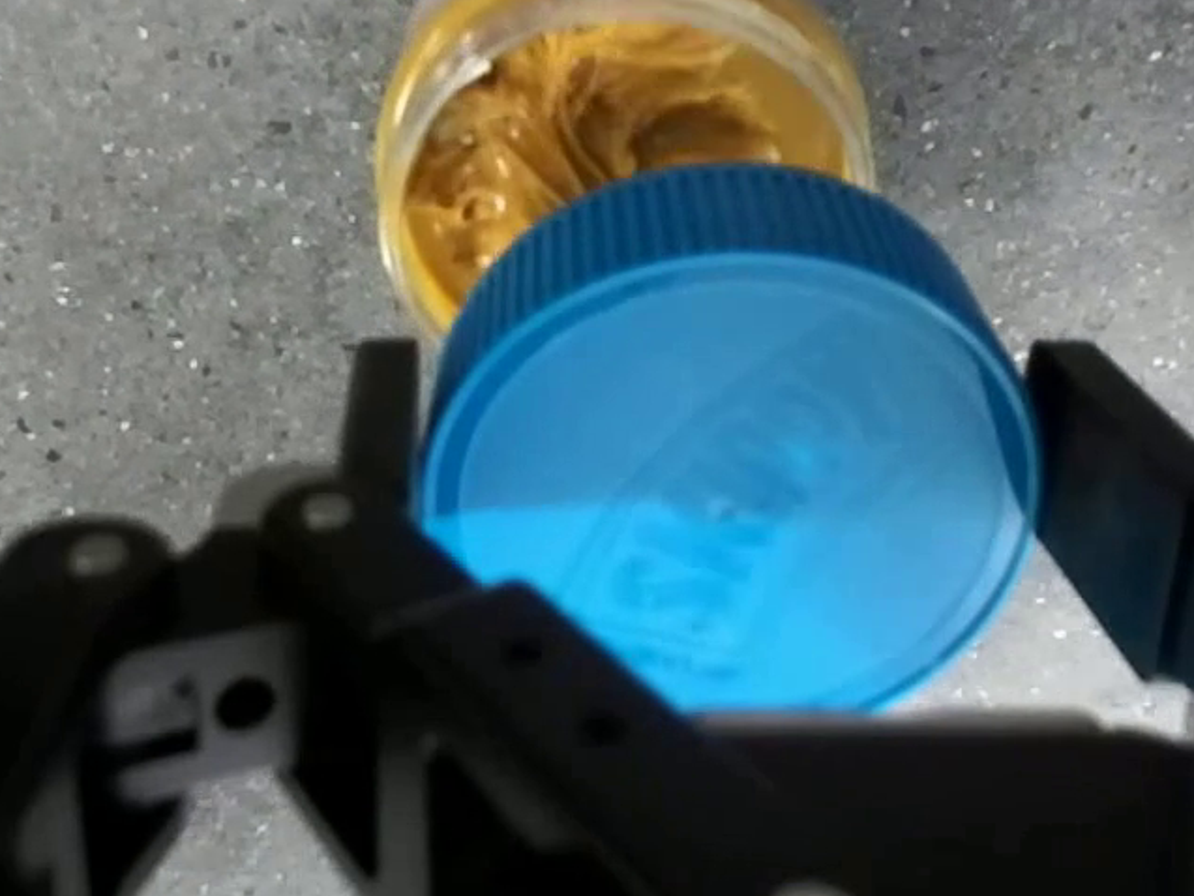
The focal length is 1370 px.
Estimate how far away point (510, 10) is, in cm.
19.9
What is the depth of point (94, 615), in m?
0.104
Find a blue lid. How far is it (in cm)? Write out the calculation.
Location: (730, 424)
Edge pixels: (494, 268), (1002, 597)
Apparent size = √((1002 − 494)² + (597 − 268)²) = 605 px
Actual size ≈ 7.3 cm
Depth = focal length × actual size / apparent size = 1370 × 7.3 / 605 = 16.5 cm
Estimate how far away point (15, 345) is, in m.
0.348
